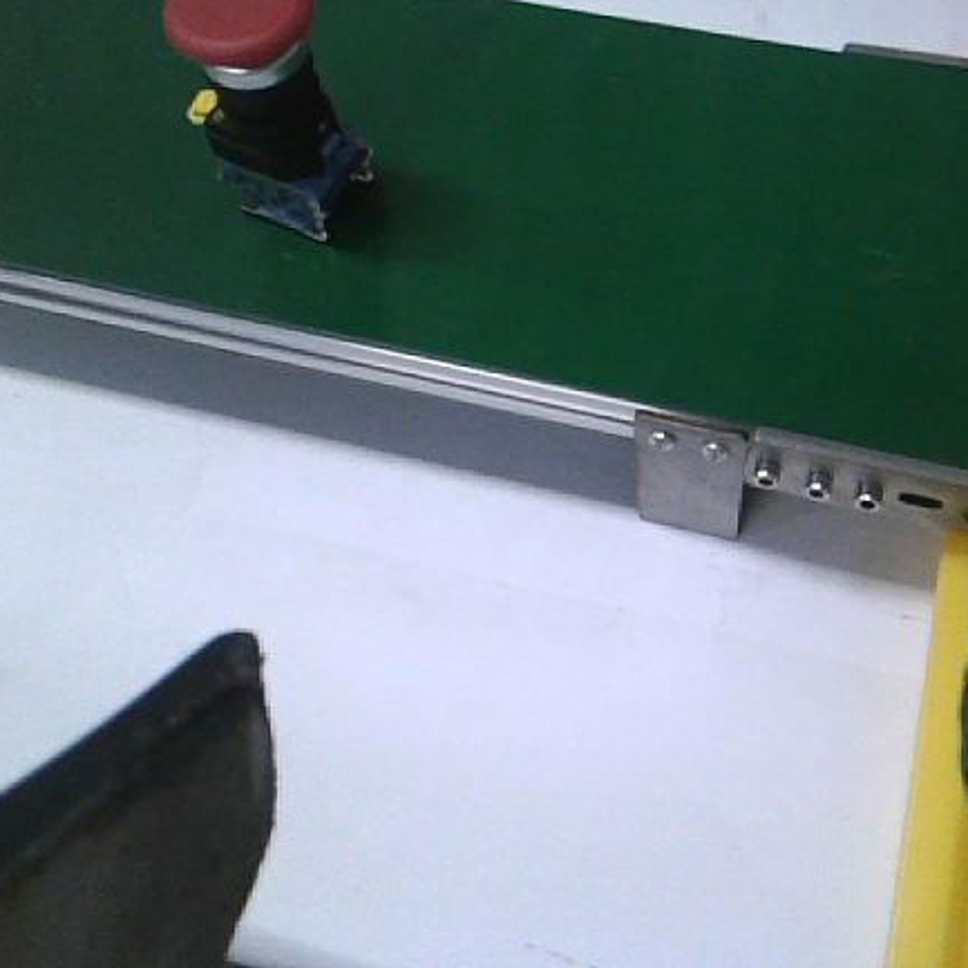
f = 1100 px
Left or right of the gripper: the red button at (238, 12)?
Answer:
Left
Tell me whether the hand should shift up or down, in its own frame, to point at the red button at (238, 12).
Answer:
Up
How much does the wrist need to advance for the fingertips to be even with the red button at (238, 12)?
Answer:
Around 20.9 cm
